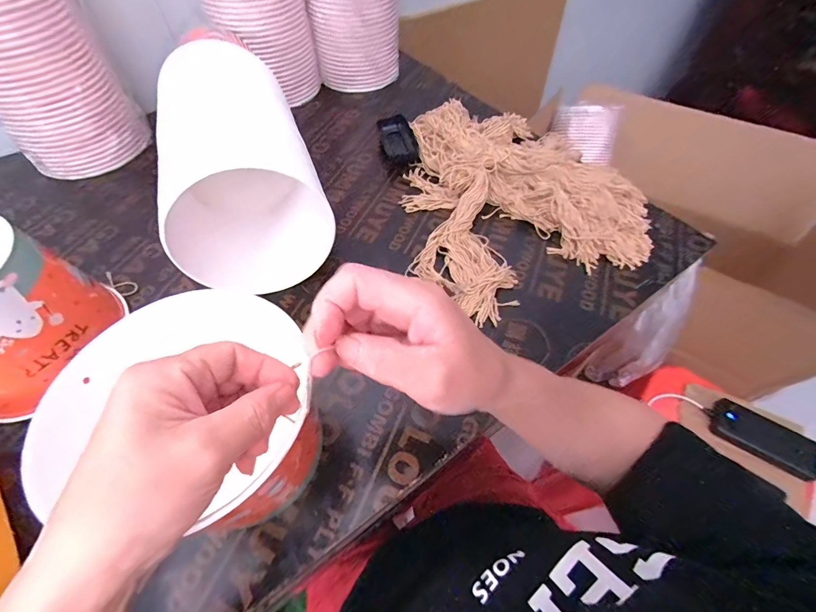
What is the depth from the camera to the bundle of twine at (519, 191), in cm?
52.2
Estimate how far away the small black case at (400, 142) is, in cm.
61.0
